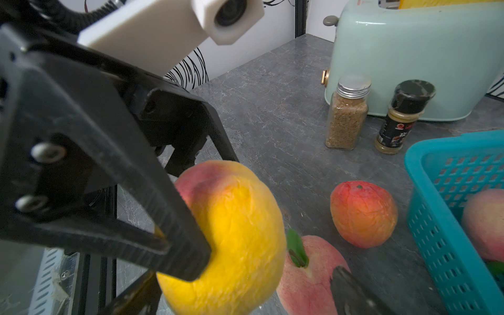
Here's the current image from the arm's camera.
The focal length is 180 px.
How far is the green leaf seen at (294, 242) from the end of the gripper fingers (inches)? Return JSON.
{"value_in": 4.9}
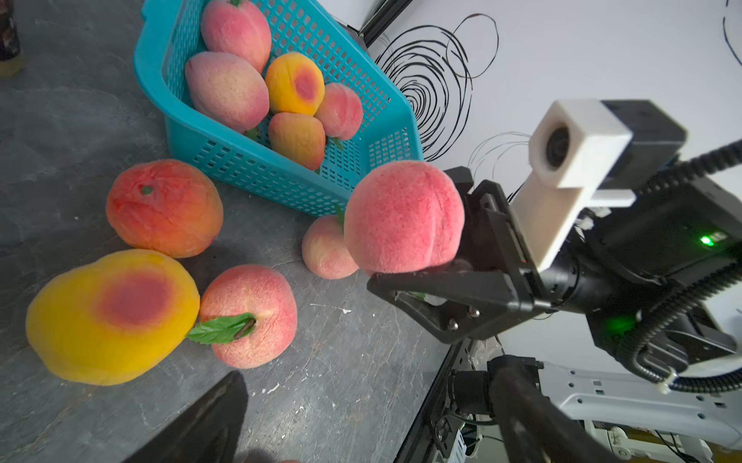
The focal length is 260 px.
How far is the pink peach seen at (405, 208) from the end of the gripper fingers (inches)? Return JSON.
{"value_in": 3.0}
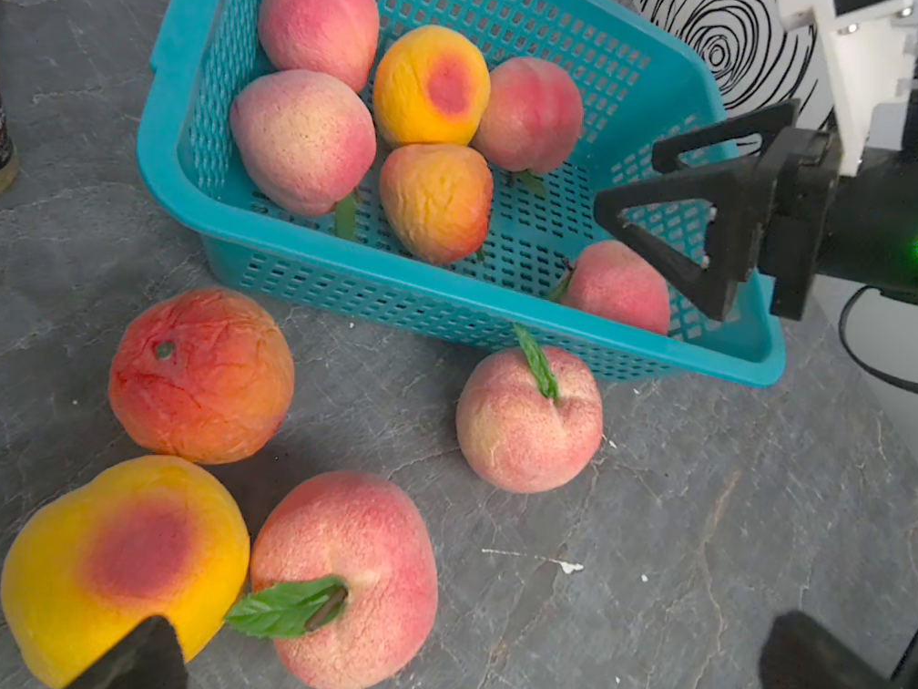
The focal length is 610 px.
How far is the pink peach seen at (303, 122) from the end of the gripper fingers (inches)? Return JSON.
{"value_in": 10.3}
